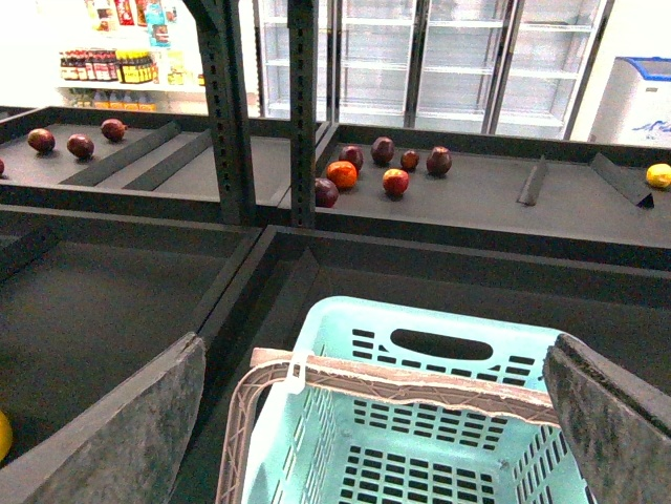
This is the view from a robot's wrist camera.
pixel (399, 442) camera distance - 531 millimeters.
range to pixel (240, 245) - 846 millimeters.
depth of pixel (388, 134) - 1621 millimeters.
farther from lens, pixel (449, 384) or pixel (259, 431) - Pixel (259, 431).
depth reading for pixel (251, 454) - 312 millimeters.
